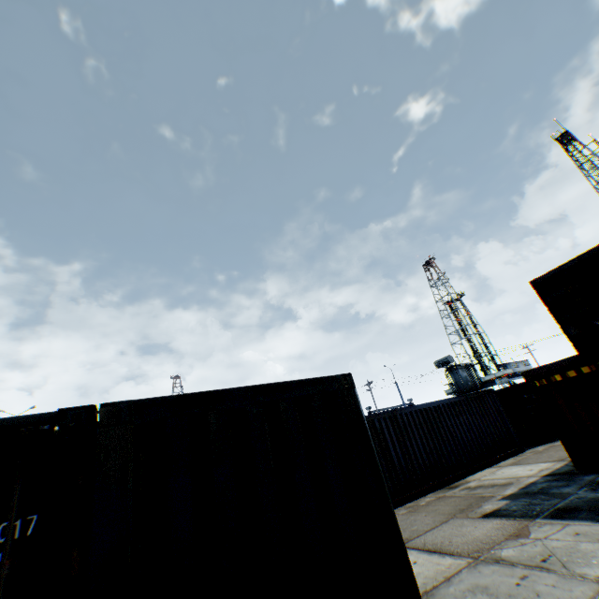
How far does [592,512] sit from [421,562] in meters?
3.54

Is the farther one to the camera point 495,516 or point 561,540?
point 495,516

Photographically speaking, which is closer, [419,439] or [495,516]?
[495,516]

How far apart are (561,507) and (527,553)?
2.45 m

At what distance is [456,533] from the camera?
259 inches

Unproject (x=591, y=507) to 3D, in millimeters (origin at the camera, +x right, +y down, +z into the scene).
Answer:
(5943, 4245, 6105)

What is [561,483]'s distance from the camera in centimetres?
814

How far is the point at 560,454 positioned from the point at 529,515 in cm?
737

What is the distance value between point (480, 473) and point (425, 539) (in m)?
7.17

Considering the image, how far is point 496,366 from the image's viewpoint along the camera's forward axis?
5378 cm

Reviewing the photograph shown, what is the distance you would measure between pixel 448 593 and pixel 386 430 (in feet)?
23.7

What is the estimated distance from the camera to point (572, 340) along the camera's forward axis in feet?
33.9

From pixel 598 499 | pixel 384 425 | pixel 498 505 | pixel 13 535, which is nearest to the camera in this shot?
pixel 13 535

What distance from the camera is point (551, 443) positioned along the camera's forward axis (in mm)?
14586

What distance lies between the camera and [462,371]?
2927 cm

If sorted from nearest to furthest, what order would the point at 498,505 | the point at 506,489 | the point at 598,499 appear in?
the point at 598,499
the point at 498,505
the point at 506,489

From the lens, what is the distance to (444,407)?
13.5 metres

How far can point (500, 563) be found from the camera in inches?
192

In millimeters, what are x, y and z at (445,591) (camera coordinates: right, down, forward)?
(2216, 4411, 4531)

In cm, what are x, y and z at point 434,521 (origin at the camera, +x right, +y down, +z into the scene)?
(350, 575, 775)

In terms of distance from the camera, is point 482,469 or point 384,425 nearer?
point 384,425

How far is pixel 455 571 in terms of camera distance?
16.5 ft

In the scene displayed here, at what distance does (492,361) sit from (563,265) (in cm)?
5932
